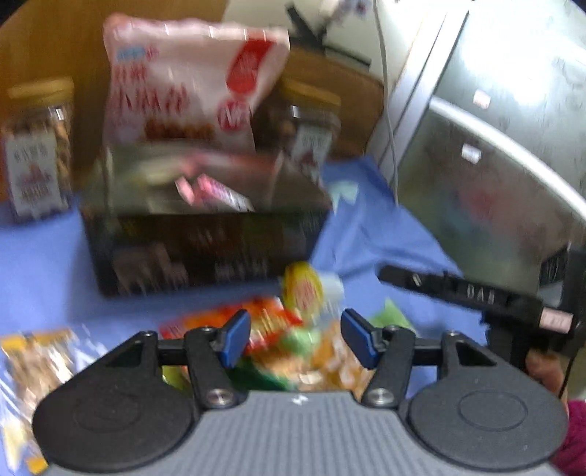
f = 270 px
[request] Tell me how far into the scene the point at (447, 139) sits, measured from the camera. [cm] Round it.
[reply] ~46 cm
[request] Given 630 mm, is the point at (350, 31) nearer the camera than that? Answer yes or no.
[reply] Yes
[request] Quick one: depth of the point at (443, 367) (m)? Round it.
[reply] ~0.07 m
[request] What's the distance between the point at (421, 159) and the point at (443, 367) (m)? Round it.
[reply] ~0.55 m
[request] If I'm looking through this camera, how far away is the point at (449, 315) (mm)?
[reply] ~302 mm
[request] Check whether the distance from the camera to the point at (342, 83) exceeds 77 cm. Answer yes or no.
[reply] No
